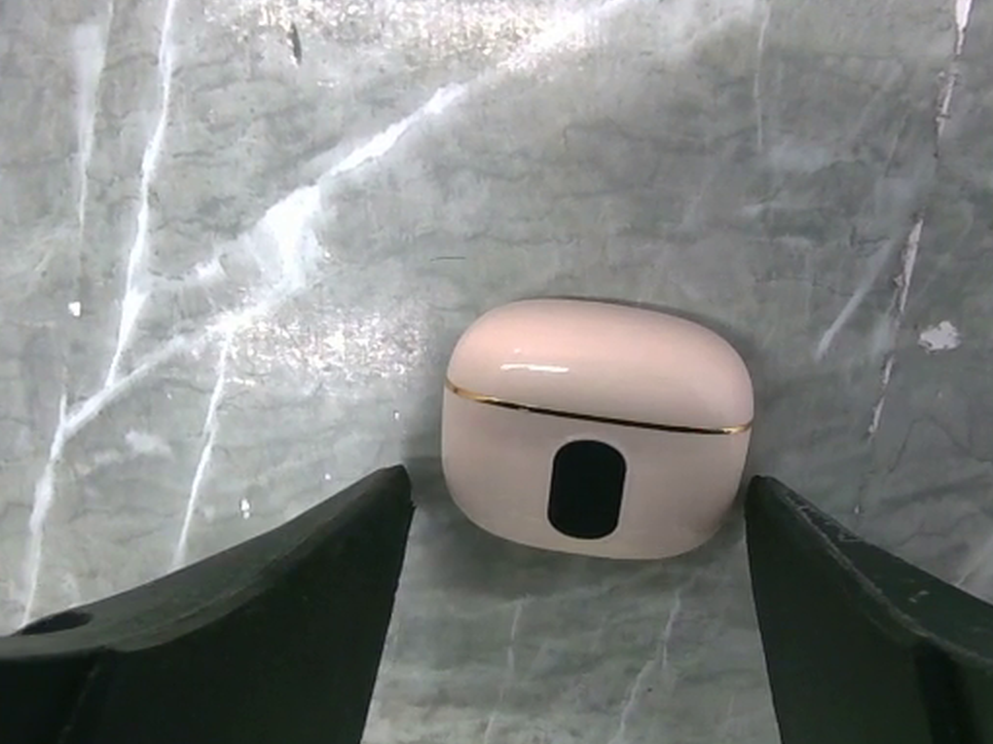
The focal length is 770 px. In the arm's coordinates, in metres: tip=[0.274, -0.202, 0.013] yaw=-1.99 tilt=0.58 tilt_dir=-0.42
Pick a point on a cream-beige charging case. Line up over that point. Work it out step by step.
Cream-beige charging case: pixel (598, 419)
Where the gripper would land: (576, 490)
Offset right in the picture: about 0.004 m
Offset up in the picture: about 0.021 m
Picture right, in the arm's axes = (cos(yaw), sin(yaw)) = (cos(-1.99), sin(-1.99)) = (-0.407, -0.913)
Picture up, in the arm's axes = (-sin(yaw), cos(yaw)) = (0.913, -0.407)
Move = offset right * picture right + offset up * picture up = 0.004 * (-0.407, -0.913) + 0.021 * (0.913, -0.407) = (0.018, -0.012) m
Target = tip + move = (0.274, -0.202) + (0.018, -0.012) = (0.292, -0.214) m
Length of the move = sqrt(0.018^2 + (-0.012)^2) = 0.022 m
Lined up to begin with (within 0.02 m)? 0.022 >= 0.02, so no
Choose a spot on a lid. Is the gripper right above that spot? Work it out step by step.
Lid: pixel (559, 355)
Where the gripper would land: (576, 490)
Offset right in the picture: about -0.002 m
Offset up in the picture: about 0.031 m
Picture right, in the arm's axes = (cos(yaw), sin(yaw)) = (cos(-1.99), sin(-1.99)) = (-0.407, -0.913)
Picture up, in the arm's axes = (-sin(yaw), cos(yaw)) = (0.913, -0.407)
Move = offset right * picture right + offset up * picture up = -0.002 * (-0.407, -0.913) + 0.031 * (0.913, -0.407) = (0.029, -0.011) m
Target = tip + move = (0.274, -0.202) + (0.029, -0.011) = (0.303, -0.213) m
Length of the move = sqrt(0.029^2 + (-0.011)^2) = 0.031 m
Lined up (within 0.02 m)? 0.031 >= 0.02, so no
